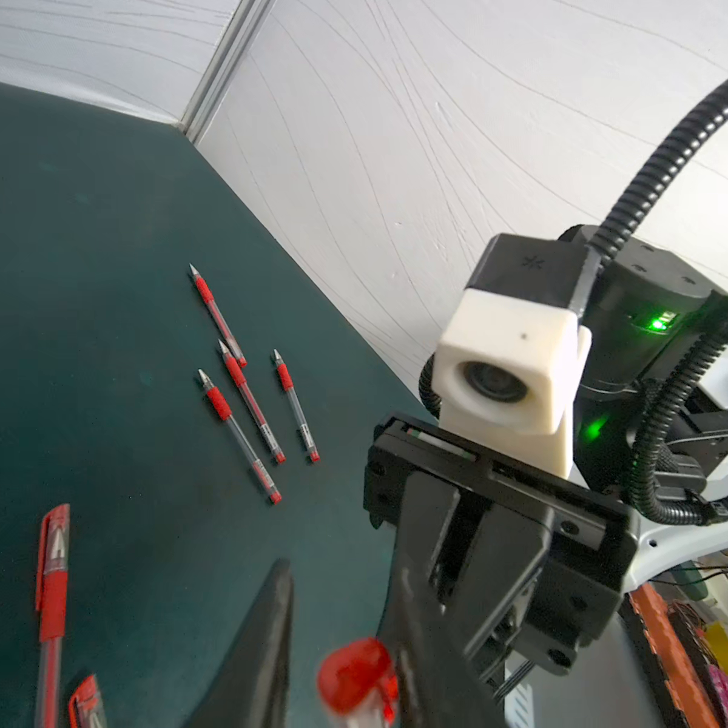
Q1. How far are the fingers' ends from the pen at column 209, row 387?
A: 30.2 cm
B: 16.2 cm
A1. A

